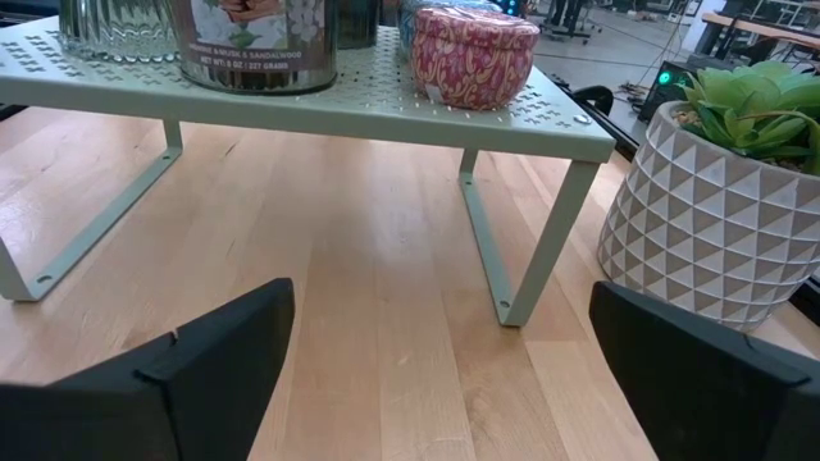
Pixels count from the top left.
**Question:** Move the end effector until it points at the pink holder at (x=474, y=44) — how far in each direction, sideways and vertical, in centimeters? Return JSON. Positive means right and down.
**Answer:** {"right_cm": 1.8, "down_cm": -6.9}

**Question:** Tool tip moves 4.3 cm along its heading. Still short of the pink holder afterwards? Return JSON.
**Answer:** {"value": true}

